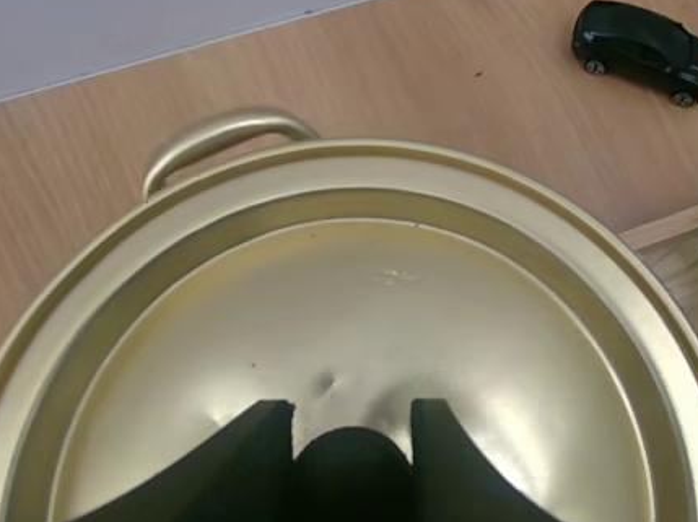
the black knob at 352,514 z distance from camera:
11 centimetres
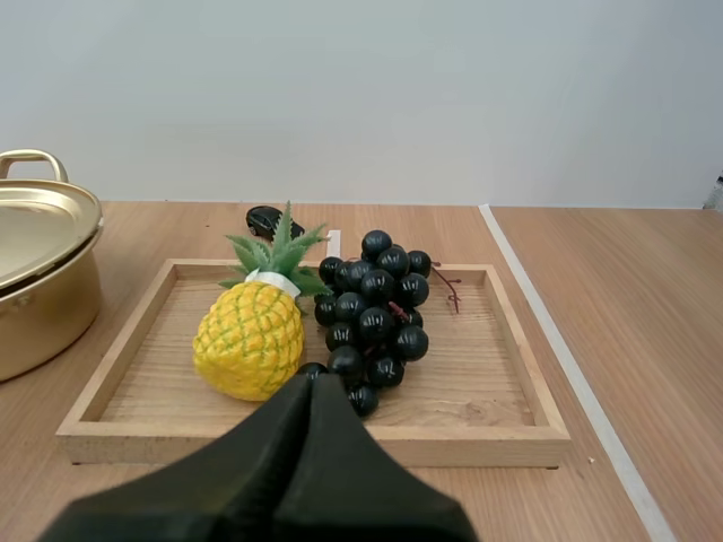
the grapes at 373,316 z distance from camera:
25 centimetres
